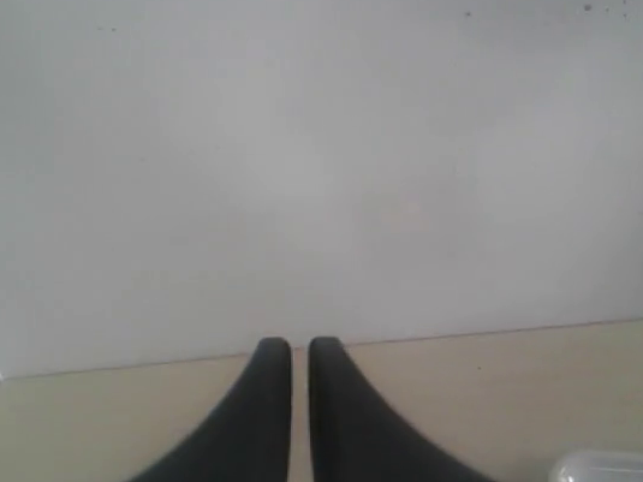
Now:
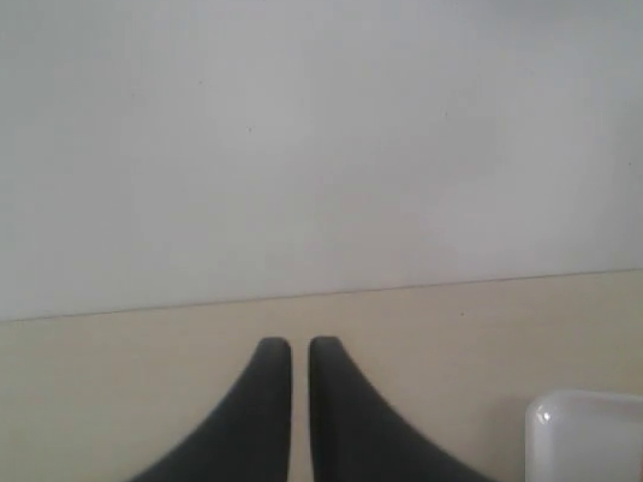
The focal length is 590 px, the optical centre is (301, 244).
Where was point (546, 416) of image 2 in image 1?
[570, 480]
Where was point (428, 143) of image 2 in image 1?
[439, 199]
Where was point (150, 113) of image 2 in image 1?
[162, 175]
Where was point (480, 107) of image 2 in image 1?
[489, 164]
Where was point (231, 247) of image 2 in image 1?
[243, 301]
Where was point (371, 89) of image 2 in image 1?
[380, 149]
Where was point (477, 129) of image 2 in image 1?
[488, 185]
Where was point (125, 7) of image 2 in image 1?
[137, 77]
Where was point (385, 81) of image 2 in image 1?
[393, 140]
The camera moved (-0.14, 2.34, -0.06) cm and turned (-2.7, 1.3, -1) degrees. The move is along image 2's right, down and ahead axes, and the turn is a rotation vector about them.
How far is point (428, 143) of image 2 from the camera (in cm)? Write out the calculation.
Same point in image 1: (439, 199)
Lens distortion: small
Corrected for the turn = (439, 199) rotated by (2.7, -1.3, 1) degrees = (427, 174)
Parallax in y = 174 - 143 = 31 px
Pixels from centre = 174 - 244 = -70 px
Depth = (focal length * move down - pixels from centre * move ahead) / parallax = (590 * 2.34 - (-70) * (-0.06)) / 31 = (1380.6 - 4.2) / 31 = 1376.4 / 31 = 44.4 cm
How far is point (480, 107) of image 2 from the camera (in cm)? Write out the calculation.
Same point in image 1: (489, 164)
Lens distortion: small
Corrected for the turn = (489, 164) rotated by (2.7, -1.3, 1) degrees = (477, 139)
Parallax in y = 139 - 107 = 32 px
Pixels from centre = 139 - 244 = -105 px
Depth = (focal length * move down - pixels from centre * move ahead) / parallax = (590 * 2.34 - (-105) * (-0.06)) / 32 = (1380.6 - 6.3) / 32 = 1374.3 / 32 = 42.9 cm
